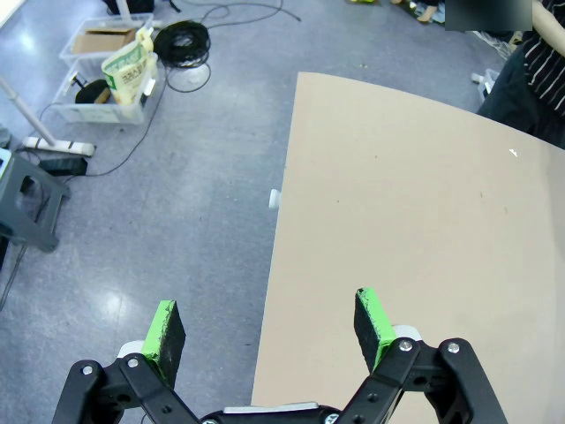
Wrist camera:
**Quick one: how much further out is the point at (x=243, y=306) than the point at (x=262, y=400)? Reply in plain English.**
The additional distance from the camera to the point at (x=243, y=306), beyond the point at (x=262, y=400), is 0.94 meters.

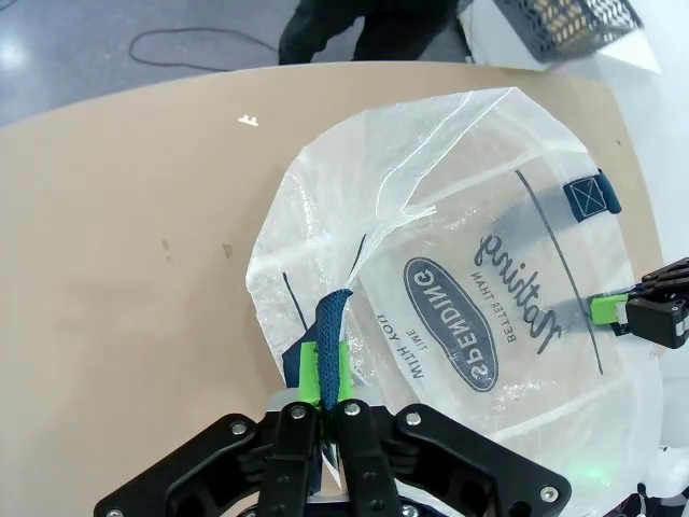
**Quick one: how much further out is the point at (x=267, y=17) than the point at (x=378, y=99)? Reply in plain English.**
The additional distance from the camera to the point at (x=267, y=17), beyond the point at (x=378, y=99), is 0.91 meters.

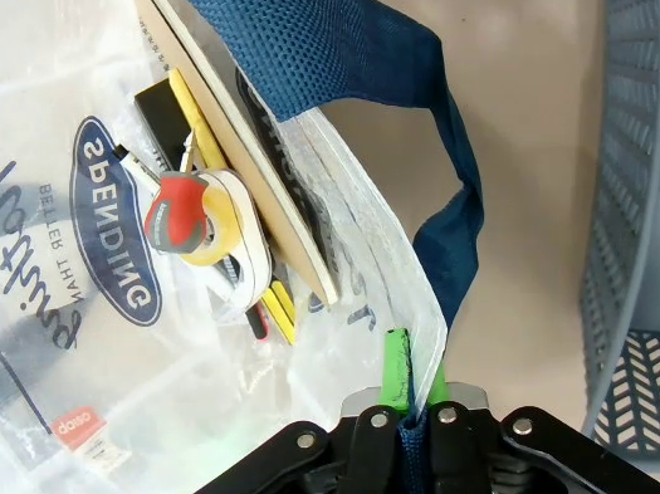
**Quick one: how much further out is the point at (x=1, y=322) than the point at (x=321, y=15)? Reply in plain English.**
The additional distance from the camera to the point at (x=1, y=322), beyond the point at (x=321, y=15), is 0.10 meters.

